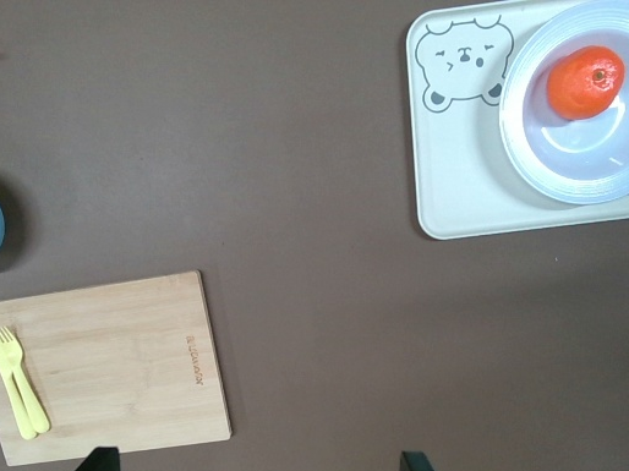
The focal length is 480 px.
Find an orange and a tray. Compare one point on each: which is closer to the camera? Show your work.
Orange: pixel (586, 80), depth ≈ 51.7 cm
Tray: pixel (472, 195), depth ≈ 59.4 cm
Comparison: 51.7 < 59.4
Answer: orange
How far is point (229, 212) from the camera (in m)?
0.610
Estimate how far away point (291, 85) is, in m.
0.575
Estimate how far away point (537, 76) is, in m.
0.566
